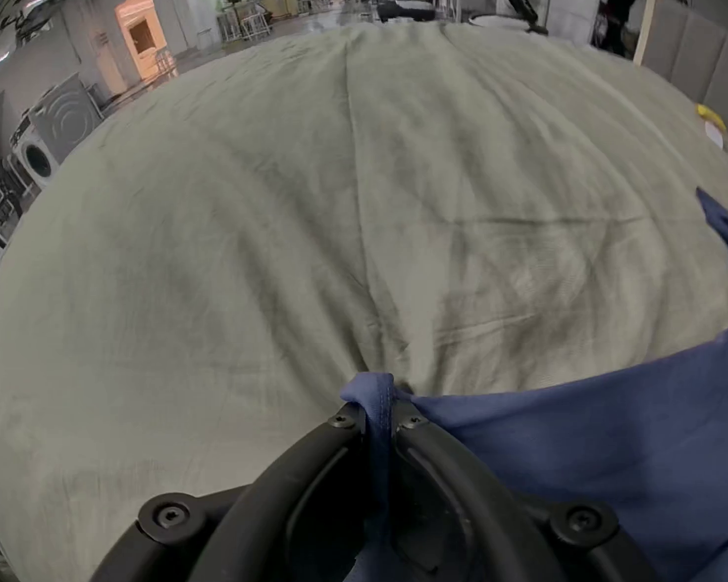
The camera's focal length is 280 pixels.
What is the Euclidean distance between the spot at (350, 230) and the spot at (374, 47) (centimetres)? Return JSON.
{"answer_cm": 39.8}
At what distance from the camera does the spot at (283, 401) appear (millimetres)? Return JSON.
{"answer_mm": 100}
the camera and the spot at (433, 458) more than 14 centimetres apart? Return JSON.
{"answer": false}
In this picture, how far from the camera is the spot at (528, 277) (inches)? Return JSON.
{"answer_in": 4.4}
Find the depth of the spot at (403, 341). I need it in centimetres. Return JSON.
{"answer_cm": 10.5}
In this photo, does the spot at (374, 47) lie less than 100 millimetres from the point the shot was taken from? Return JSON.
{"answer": false}
